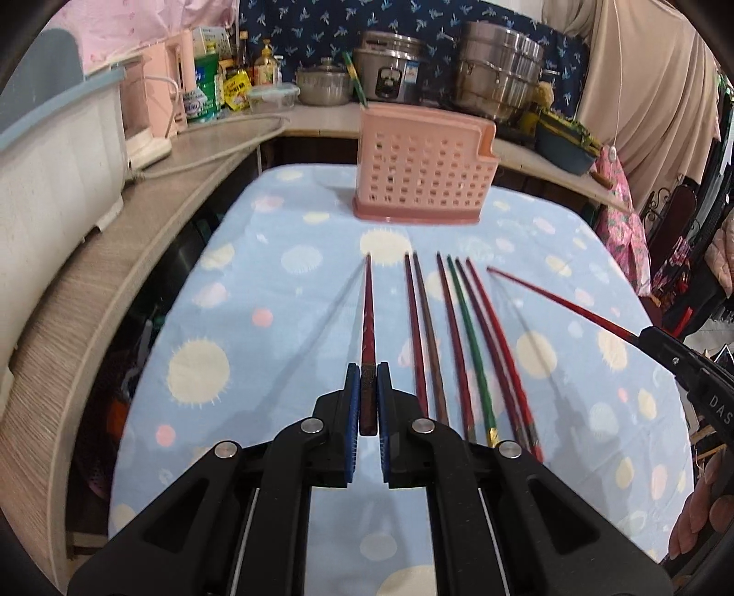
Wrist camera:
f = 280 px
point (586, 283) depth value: 32.4 centimeters
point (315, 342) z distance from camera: 23.4 centimeters
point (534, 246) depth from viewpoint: 36.5 centimeters
